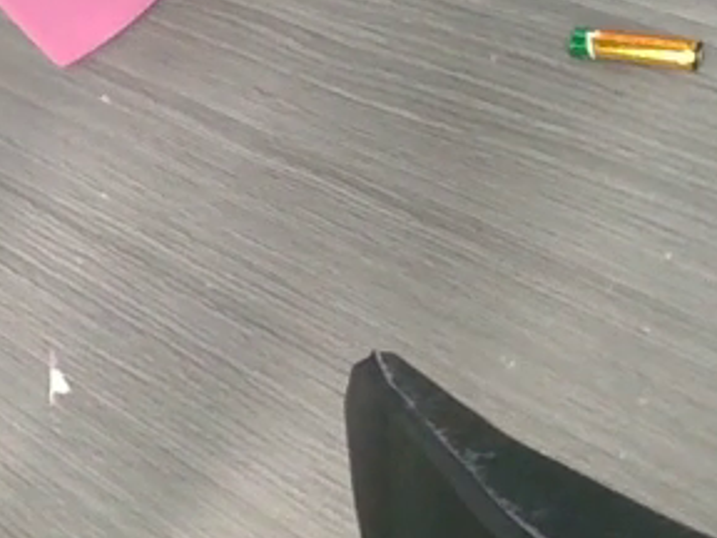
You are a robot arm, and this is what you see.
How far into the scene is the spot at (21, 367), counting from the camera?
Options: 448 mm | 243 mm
448 mm
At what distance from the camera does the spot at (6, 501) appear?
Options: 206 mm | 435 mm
435 mm
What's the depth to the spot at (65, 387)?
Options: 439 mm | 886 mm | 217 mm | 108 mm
439 mm
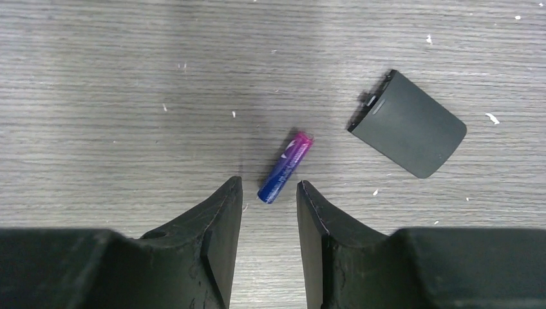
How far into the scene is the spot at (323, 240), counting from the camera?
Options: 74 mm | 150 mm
74 mm
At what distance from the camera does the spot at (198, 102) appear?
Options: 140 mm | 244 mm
140 mm
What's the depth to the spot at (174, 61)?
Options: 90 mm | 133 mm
133 mm
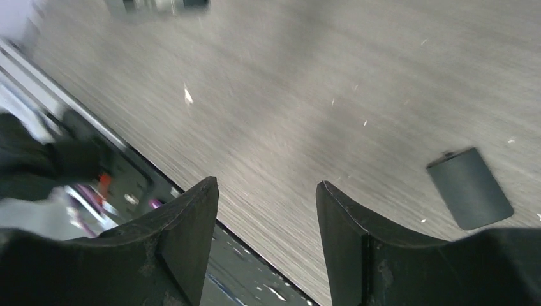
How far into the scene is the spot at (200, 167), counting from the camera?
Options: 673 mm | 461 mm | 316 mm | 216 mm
316 mm
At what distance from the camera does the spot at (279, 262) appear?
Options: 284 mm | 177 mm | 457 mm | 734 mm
284 mm
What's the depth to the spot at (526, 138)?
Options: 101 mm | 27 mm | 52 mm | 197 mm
197 mm
